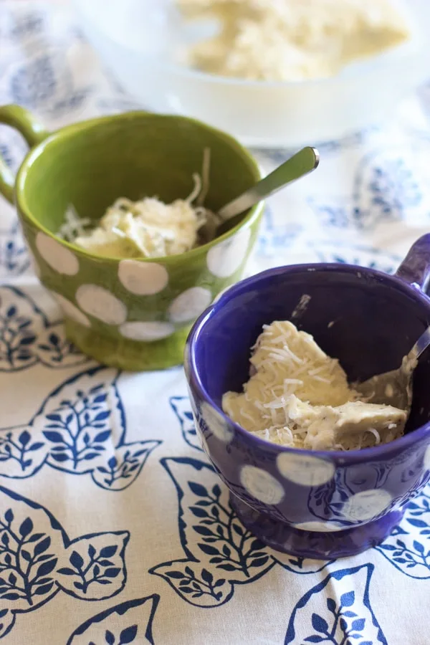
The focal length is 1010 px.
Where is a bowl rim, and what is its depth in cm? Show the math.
Pixel: (132, 116)
Edge pixels: (16, 176), (264, 202)
Size in pixels = sqrt((264 - 16)^2 + (202 - 176)^2) = 249 px
True size: about 11.7 cm
Depth = focal length * true size / size in pixels = 1010 * 11.7 / 249 = 47.5 cm
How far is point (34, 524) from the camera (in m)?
0.417
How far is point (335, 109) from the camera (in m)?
0.554
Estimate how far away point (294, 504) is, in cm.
37.0
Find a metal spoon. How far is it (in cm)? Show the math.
Pixel: (262, 189)
Edge pixels: (199, 233), (317, 150)
Size in pixels = sqrt((317 - 199)^2 + (233 - 150)^2) = 144 px
True size: about 6.4 cm
Depth = focal length * true size / size in pixels = 1010 * 6.4 / 144 = 44.9 cm
